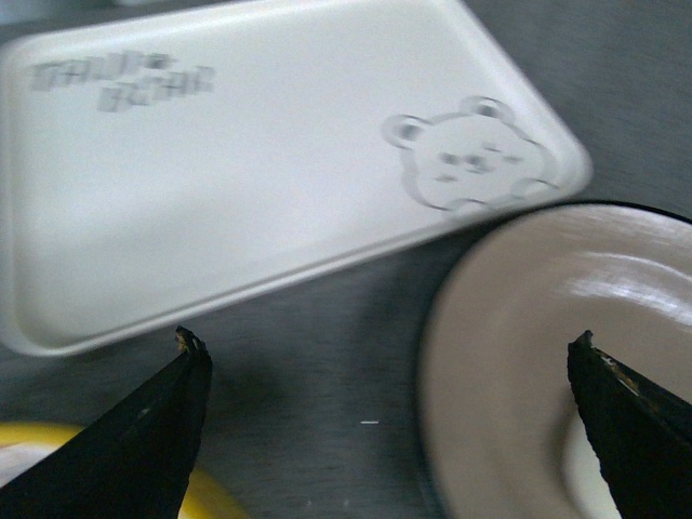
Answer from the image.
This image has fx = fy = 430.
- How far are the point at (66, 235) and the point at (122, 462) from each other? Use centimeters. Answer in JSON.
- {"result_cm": 24.2}
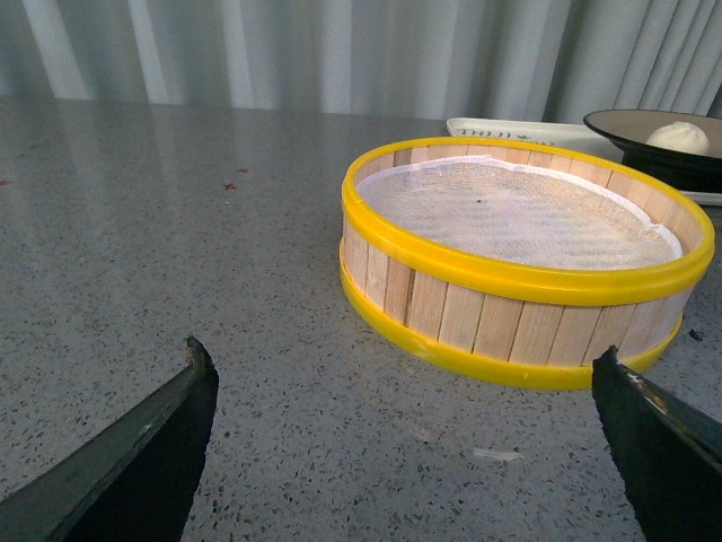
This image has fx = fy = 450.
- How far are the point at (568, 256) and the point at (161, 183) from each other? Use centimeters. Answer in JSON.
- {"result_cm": 36.7}
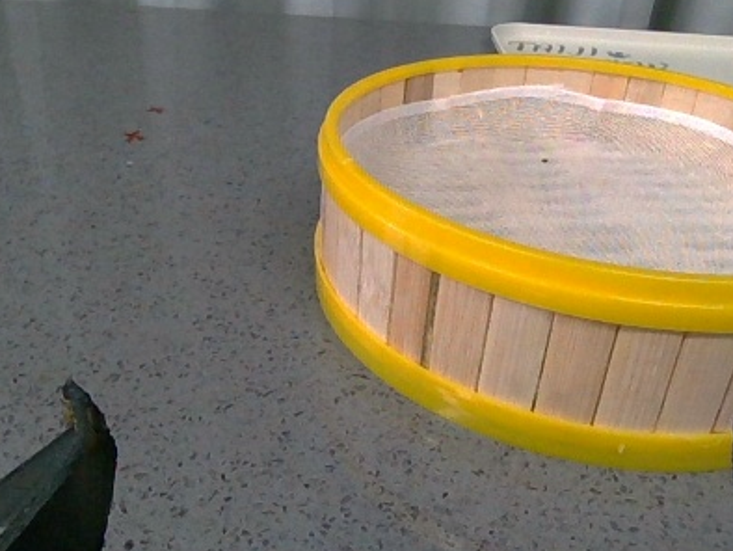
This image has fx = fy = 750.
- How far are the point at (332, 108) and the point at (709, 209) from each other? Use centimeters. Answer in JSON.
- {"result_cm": 16.6}
